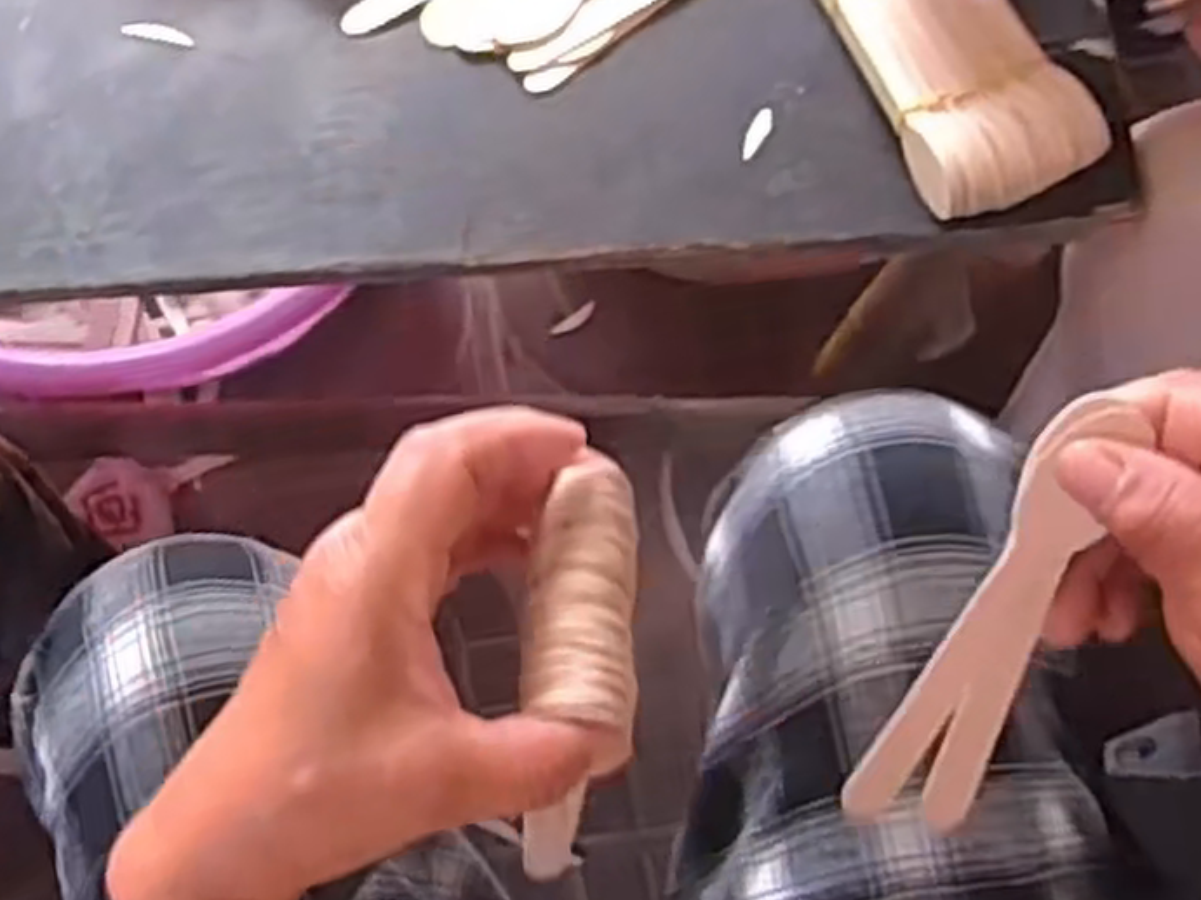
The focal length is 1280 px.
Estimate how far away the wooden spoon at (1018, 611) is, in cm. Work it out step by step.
Edges: (1112, 389), (874, 819)
True span across the line of sight ≈ 14.3 cm
Span in the image = √((1112 - 874)² + (819 - 389)²) = 491 px
Depth = focal length × true span / span in the image = 1280 × 14.3 / 491 = 37.3 cm
